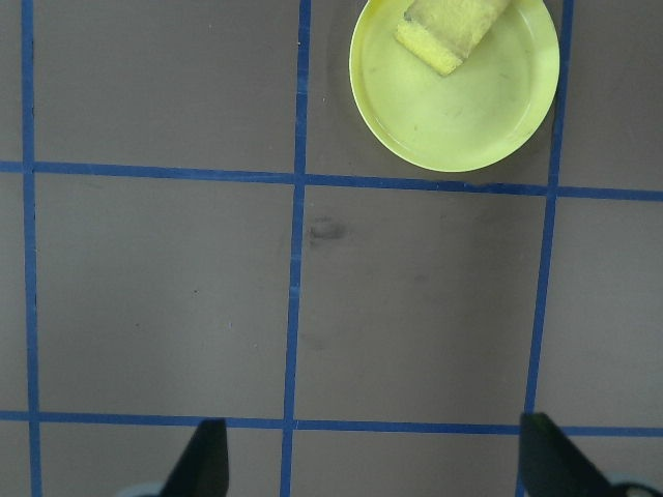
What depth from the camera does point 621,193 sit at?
1.483 ft

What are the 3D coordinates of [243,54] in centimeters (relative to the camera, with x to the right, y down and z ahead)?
(-8.1, -17.2, 42.5)

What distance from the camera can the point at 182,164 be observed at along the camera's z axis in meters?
0.434

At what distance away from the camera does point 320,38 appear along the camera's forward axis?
1.397 feet

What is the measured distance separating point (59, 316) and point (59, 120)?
0.179m

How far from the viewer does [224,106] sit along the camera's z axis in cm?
43.0

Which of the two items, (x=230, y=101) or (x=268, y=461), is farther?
(x=268, y=461)

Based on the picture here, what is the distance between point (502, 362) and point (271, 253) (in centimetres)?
24.8

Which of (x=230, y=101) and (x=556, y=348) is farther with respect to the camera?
(x=556, y=348)

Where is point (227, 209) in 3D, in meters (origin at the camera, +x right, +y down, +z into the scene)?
(-0.100, -0.035, 0.441)

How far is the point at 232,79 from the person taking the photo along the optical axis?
427mm

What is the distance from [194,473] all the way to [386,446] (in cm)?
39.6

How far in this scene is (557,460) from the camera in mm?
120

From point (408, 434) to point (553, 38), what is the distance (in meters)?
0.390

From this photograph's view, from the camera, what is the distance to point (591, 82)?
17.26 inches

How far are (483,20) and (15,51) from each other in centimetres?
39.9

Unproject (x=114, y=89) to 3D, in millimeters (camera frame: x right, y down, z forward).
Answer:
(-196, -141, 425)

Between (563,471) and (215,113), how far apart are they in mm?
394

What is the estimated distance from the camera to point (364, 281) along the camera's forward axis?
453 mm

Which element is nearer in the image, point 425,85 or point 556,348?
point 425,85

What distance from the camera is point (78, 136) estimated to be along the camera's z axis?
0.428m
